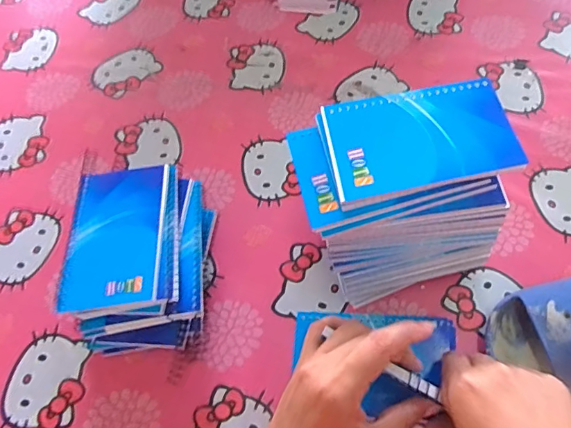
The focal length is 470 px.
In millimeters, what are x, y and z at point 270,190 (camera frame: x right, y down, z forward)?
(-14, -27, 528)

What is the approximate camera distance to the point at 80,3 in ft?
2.338

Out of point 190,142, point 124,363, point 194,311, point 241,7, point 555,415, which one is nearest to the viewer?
point 555,415

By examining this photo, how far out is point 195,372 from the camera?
457mm

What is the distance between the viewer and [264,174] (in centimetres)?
53.8

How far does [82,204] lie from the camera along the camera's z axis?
0.470 metres

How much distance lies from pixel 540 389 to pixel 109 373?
37.0 cm

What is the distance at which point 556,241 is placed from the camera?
0.450 m

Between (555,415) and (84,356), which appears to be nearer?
(555,415)

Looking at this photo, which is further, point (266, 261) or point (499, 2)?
point (499, 2)

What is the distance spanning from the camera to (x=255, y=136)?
0.564m

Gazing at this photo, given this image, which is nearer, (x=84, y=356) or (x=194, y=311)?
(x=194, y=311)

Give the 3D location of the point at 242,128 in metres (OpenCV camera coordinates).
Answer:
(-0.050, -0.103, 0.569)

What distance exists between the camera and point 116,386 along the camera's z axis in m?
0.466

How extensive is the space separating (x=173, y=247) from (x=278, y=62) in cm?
29.5

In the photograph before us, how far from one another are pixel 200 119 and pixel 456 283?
352 mm

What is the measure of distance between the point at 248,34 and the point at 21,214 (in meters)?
0.347

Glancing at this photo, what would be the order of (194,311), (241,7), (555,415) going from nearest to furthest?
(555,415) → (194,311) → (241,7)

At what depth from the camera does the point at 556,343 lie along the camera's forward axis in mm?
368

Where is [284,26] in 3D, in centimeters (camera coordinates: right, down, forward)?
(0.0, -25.8, 63.3)

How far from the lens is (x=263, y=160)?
54.7cm

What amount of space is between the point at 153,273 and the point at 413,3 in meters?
0.485

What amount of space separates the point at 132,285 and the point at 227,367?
11.4 cm
